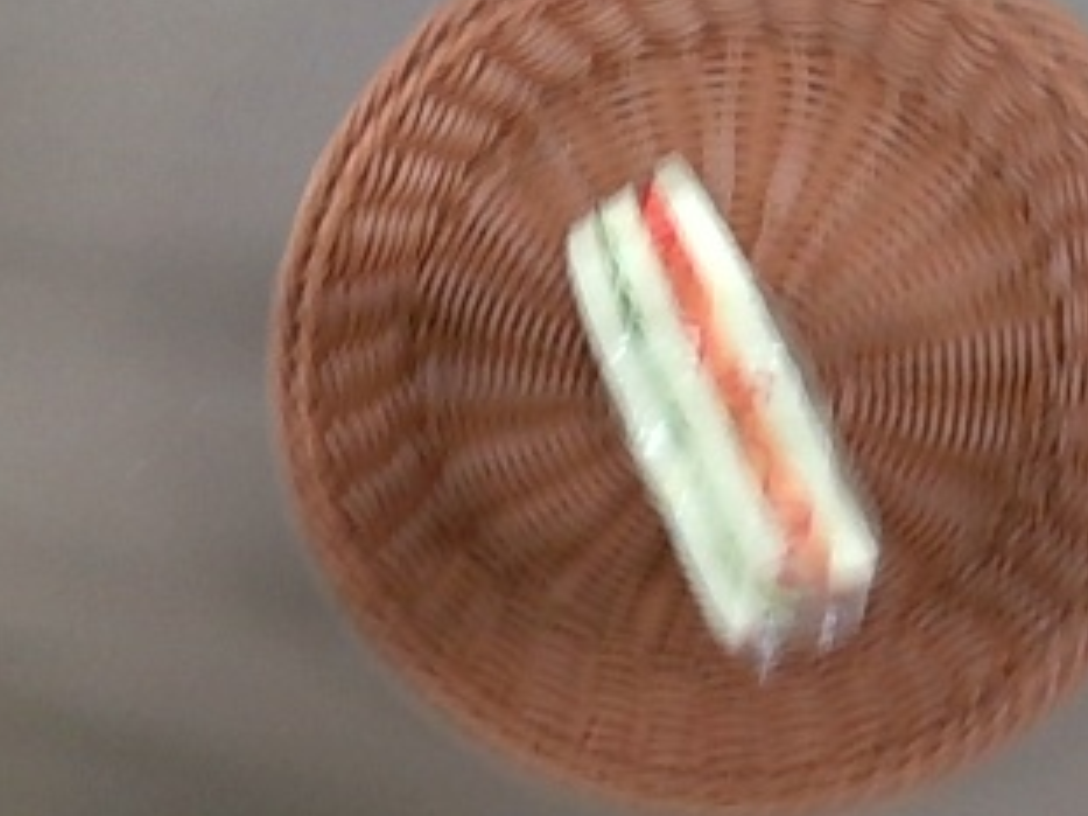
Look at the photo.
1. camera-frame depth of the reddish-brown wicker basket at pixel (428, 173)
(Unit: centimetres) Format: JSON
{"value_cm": 43.3}
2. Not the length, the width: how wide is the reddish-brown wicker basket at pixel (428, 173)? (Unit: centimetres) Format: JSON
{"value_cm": 28.7}
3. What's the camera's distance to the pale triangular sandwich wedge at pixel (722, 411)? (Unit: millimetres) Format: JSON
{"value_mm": 381}
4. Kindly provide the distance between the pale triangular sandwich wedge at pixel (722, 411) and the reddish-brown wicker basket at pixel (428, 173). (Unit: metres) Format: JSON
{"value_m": 0.130}
